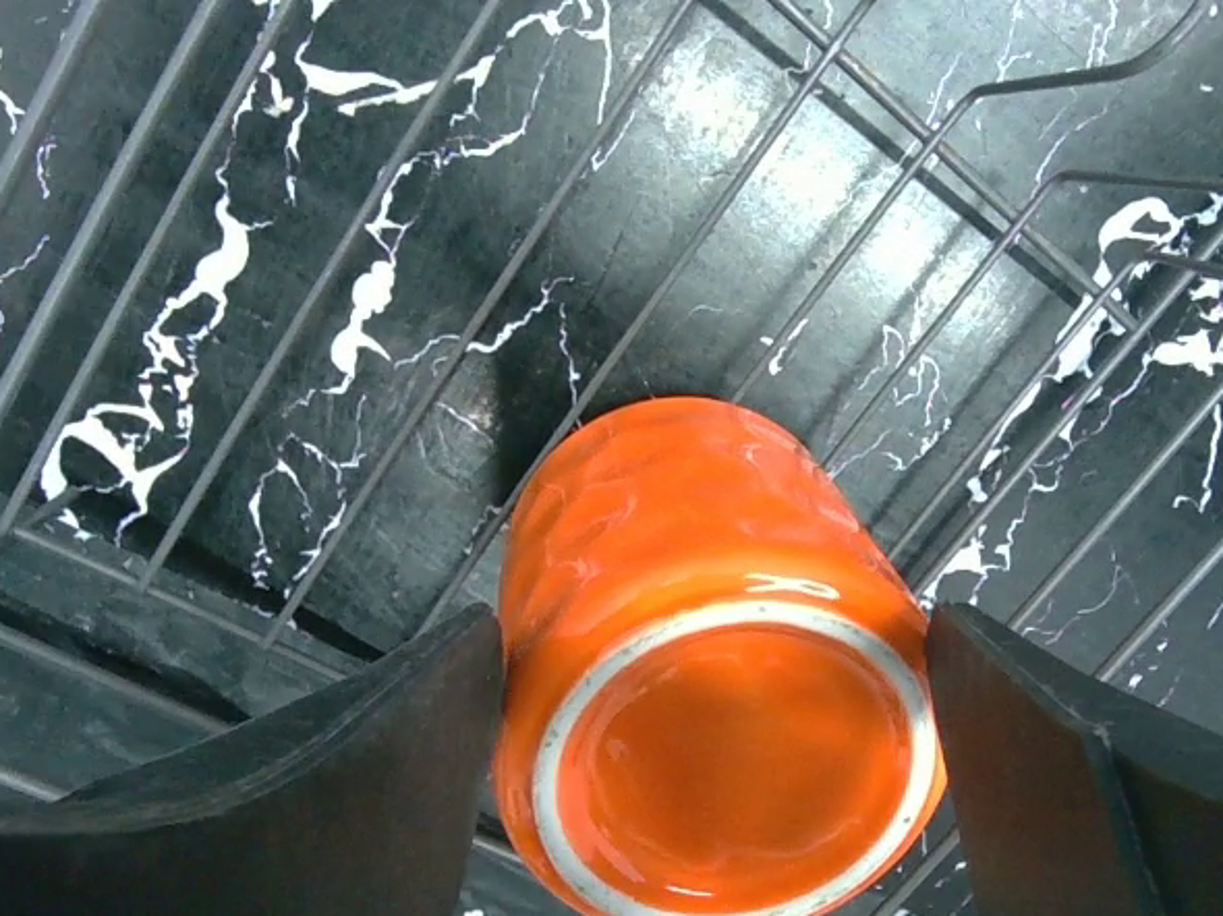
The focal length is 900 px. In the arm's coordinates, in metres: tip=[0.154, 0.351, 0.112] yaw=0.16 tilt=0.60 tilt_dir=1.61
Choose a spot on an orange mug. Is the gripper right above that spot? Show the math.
Orange mug: at (724, 776)
Going straight down, the gripper lands at: (717, 621)
Offset right in the picture ≈ 0.001 m
Offset up in the picture ≈ -0.026 m
Picture right, in the arm's axes = (cos(yaw), sin(yaw)) = (cos(0.16), sin(0.16)) = (0.987, 0.159)
Picture up, in the arm's axes = (-sin(yaw), cos(yaw)) = (-0.159, 0.987)
Move = offset right × picture right + offset up × picture up = 0.001 × (0.987, 0.159) + (-0.026) × (-0.159, 0.987) = (0.005, -0.026) m
Goal = tip + move = (0.154, 0.351) + (0.005, -0.026) = (0.159, 0.325) m
Length of the move = √(0.005² + (-0.026)²) = 0.026 m
Lined up (within 0.02 m)? 0.026 ≥ 0.02, so no
